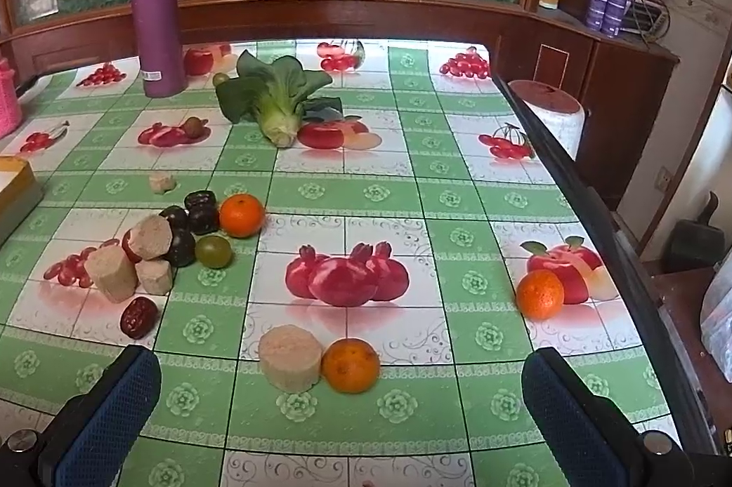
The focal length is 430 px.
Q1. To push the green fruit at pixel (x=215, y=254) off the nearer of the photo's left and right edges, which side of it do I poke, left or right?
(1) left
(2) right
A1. (2) right

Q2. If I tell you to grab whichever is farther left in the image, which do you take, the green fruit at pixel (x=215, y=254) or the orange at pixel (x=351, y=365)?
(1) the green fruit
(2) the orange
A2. (1) the green fruit

